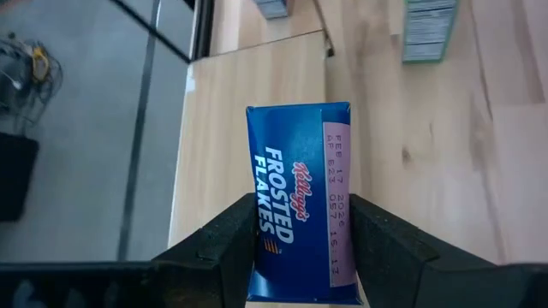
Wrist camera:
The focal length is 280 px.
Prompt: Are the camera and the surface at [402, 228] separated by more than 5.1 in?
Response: No.

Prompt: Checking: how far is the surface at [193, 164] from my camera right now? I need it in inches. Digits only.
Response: 13.8

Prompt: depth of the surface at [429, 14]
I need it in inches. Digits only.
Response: 9.6

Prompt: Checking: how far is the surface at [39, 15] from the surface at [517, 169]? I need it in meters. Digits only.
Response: 3.584

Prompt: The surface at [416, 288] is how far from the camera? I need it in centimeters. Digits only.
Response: 6.1

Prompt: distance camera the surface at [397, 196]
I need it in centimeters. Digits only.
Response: 29.5

